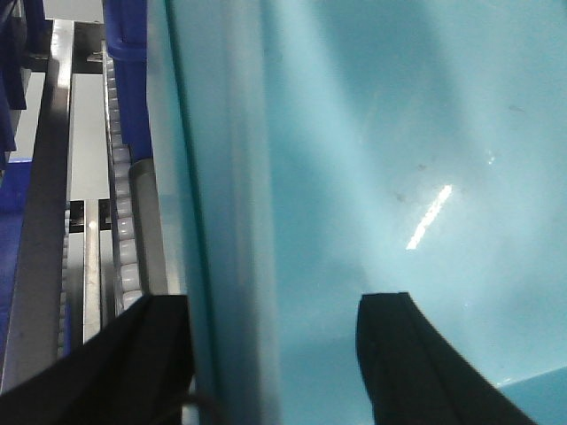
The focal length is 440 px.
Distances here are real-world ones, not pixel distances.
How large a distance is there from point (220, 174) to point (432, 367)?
0.177 ft

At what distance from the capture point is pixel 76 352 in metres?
0.081

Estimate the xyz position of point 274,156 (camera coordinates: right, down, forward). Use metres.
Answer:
(0.000, -0.017, 0.205)

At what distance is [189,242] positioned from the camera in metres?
0.098

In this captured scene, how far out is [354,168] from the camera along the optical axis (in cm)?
20.5

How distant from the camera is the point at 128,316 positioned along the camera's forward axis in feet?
0.312

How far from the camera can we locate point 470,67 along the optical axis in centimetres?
21.9

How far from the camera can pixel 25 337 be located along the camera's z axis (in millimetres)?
369

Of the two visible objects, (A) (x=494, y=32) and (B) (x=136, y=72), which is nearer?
(A) (x=494, y=32)

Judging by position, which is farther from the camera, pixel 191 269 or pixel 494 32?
pixel 494 32

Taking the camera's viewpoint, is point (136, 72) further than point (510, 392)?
Yes

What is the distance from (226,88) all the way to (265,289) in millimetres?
130

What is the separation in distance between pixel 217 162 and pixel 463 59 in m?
0.177

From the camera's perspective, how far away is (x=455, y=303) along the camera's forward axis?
0.207 m

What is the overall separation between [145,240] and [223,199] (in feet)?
1.396

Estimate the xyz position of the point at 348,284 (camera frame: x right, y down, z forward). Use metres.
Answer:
(0.035, 0.042, 0.201)

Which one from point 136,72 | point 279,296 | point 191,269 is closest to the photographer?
point 191,269

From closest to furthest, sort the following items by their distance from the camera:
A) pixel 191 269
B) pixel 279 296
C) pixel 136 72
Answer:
pixel 191 269
pixel 279 296
pixel 136 72

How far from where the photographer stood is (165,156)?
0.350 ft

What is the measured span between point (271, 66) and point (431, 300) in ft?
0.437

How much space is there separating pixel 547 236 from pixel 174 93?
0.210 meters

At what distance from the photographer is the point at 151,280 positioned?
1.514 feet

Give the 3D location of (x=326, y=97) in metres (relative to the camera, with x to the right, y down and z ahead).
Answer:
(0.025, -0.046, 0.210)
